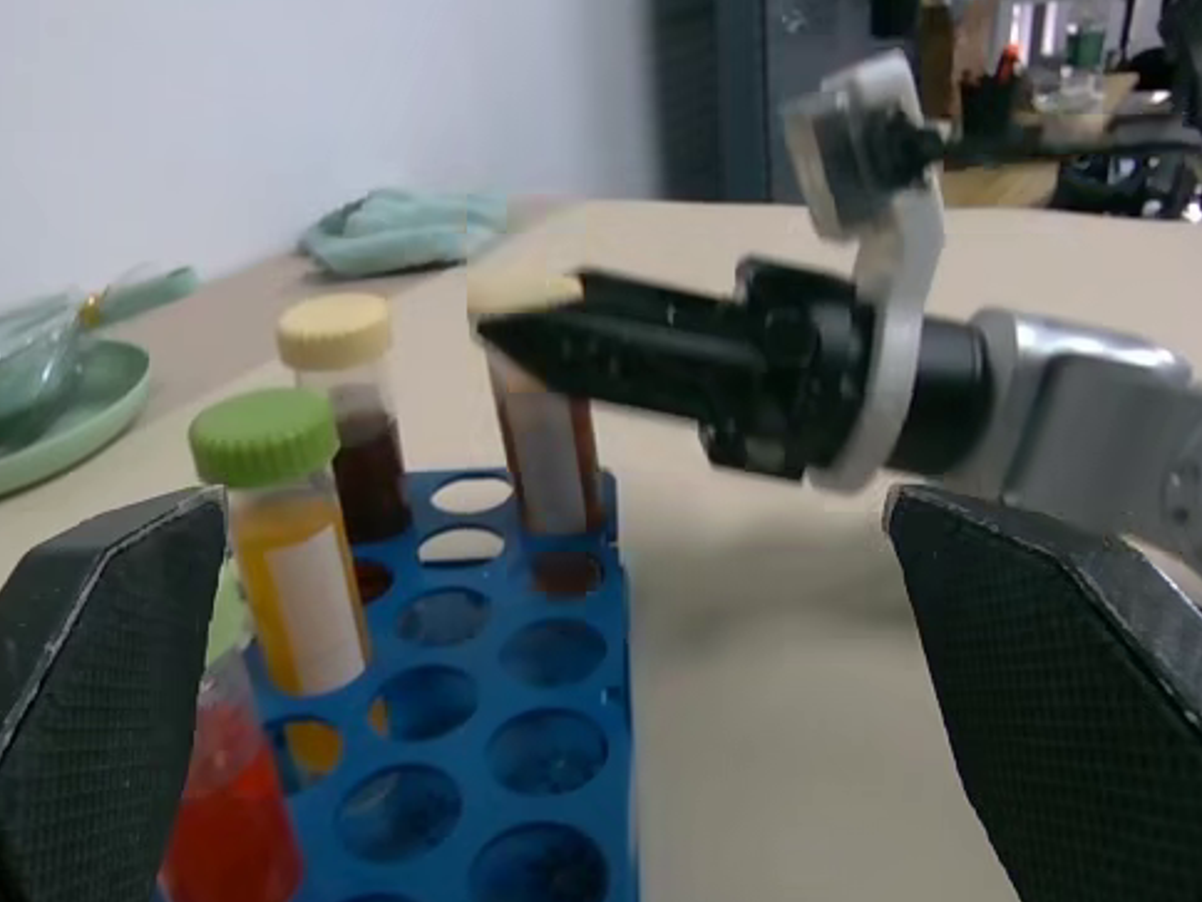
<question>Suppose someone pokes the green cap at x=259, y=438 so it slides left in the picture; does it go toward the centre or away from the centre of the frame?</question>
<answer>away from the centre</answer>
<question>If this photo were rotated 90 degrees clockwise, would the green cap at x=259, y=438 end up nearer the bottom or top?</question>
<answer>top</answer>
